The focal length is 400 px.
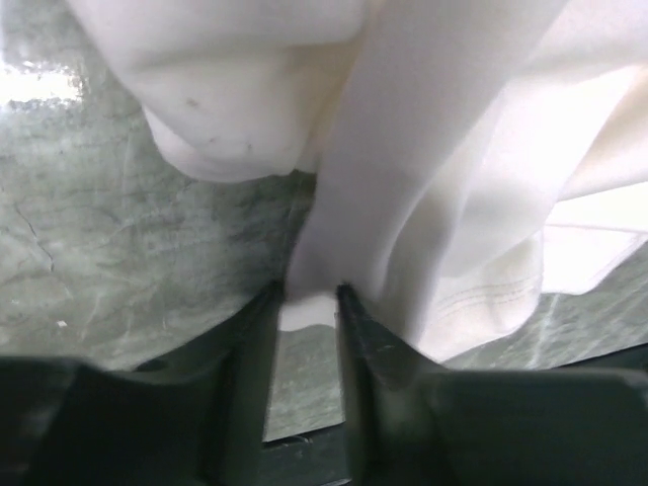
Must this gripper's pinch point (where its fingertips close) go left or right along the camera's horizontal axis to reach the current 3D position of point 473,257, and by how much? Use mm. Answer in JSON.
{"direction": "right", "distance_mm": 52}

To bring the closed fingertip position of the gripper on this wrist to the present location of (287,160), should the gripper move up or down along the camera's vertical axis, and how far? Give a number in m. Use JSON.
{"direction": "up", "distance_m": 0.037}

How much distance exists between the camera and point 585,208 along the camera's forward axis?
0.13 m

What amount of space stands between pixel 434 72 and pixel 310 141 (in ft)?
0.10

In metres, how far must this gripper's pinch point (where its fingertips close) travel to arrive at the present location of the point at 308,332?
0.03

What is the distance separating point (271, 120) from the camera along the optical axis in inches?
3.30

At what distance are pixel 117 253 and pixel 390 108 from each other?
93mm

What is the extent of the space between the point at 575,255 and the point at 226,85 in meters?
0.15

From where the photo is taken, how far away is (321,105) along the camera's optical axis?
0.281 ft

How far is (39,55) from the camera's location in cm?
8.6

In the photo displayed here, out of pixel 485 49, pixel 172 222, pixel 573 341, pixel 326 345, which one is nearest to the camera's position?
pixel 485 49

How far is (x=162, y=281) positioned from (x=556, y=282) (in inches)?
6.28

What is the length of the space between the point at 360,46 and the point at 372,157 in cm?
2.2

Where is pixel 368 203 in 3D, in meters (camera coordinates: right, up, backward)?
(0.011, 0.010, -0.097)

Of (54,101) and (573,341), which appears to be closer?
(54,101)

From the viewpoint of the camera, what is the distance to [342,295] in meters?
0.13

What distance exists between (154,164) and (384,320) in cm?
8.3

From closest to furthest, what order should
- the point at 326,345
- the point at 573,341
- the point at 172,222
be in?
the point at 172,222, the point at 326,345, the point at 573,341

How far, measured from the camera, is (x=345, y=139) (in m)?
0.09

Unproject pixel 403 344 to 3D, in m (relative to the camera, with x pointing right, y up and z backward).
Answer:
(0.018, -0.022, -0.089)

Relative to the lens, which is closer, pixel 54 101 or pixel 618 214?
pixel 54 101

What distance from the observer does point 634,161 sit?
0.11 meters

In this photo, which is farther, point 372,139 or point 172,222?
point 172,222

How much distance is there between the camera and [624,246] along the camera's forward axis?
0.17 m

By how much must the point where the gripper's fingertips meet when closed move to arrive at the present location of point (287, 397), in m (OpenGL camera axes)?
(-0.012, -0.059, -0.050)

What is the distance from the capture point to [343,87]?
3.05 inches

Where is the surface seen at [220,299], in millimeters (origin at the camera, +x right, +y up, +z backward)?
(-37, -20, -145)
